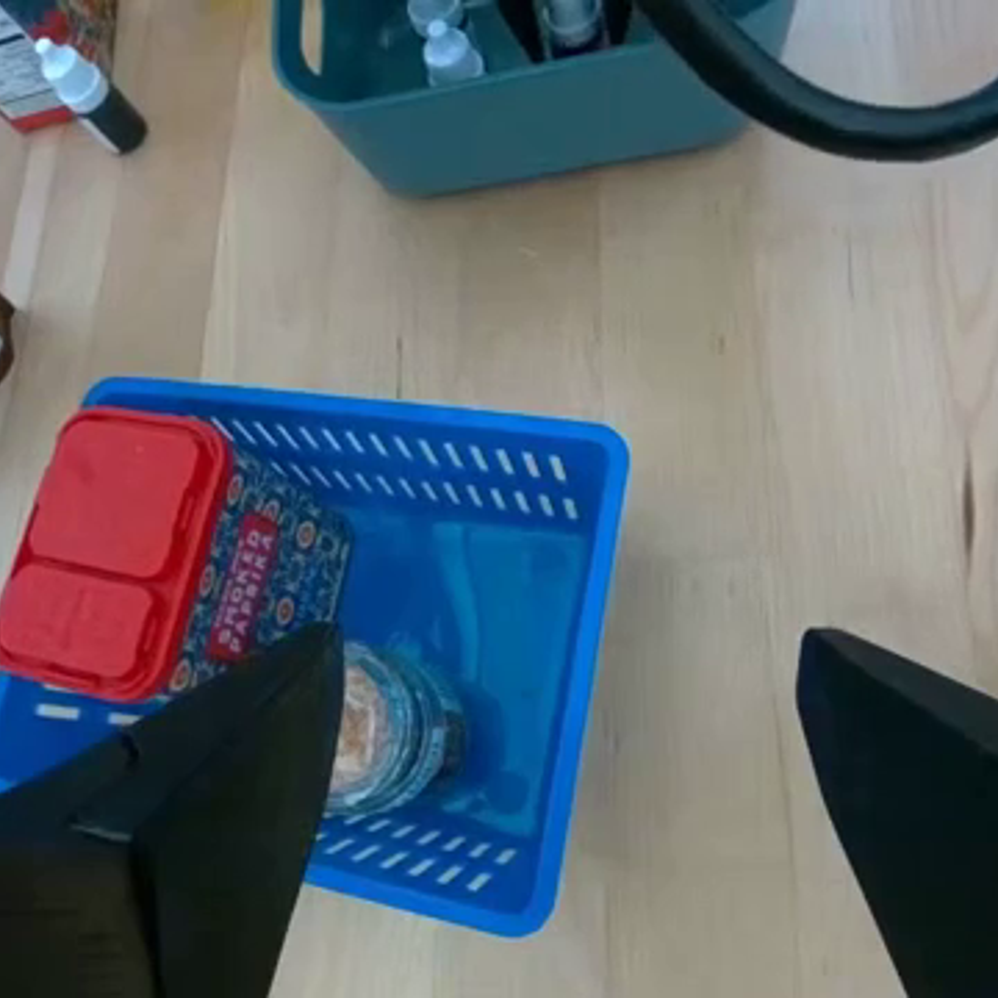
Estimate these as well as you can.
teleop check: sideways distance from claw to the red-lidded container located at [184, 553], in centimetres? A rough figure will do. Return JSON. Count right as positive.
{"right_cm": -8}
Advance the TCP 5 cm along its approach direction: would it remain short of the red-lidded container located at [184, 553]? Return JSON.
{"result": true}
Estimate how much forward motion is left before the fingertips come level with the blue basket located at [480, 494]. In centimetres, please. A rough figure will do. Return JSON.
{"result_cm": 14}
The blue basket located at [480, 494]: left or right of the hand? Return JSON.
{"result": "left"}
